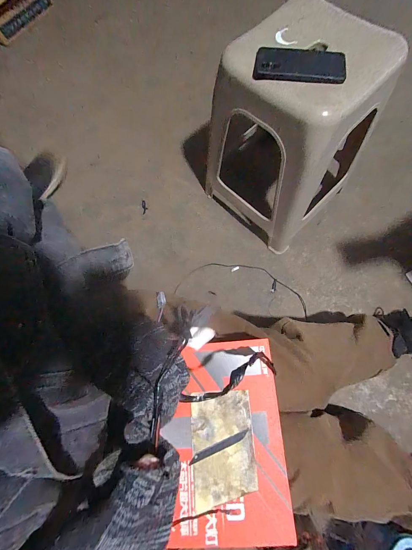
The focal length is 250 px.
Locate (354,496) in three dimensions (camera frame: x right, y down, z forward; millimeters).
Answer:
(226, 334, 398)

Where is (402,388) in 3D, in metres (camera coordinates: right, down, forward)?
(0.538, 0.307, 0.694)

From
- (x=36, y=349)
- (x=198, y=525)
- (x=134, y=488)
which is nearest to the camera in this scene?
(x=134, y=488)

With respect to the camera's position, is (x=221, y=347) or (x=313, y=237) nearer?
(x=221, y=347)

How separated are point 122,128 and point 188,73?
1.327 ft

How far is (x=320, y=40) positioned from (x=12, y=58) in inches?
52.26

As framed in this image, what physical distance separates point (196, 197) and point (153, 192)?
0.164 m

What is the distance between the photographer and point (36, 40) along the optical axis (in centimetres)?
106.7

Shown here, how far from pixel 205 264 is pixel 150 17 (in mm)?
1212

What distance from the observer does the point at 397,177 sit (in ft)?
2.819

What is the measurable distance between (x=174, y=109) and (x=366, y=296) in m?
1.122

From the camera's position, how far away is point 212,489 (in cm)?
30.4

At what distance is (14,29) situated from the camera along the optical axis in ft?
3.363

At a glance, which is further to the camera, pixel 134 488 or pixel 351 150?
pixel 351 150

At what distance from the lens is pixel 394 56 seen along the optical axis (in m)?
0.418

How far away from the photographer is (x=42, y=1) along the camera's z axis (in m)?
1.001

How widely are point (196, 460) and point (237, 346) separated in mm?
138

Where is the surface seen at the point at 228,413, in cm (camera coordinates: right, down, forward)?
(2.8, 17.0, 32.4)

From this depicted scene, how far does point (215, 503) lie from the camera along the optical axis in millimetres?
300

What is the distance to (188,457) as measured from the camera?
1.038 ft

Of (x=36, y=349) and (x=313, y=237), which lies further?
(x=313, y=237)

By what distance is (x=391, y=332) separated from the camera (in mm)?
590

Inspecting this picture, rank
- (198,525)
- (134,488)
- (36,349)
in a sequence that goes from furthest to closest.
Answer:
(198,525)
(36,349)
(134,488)
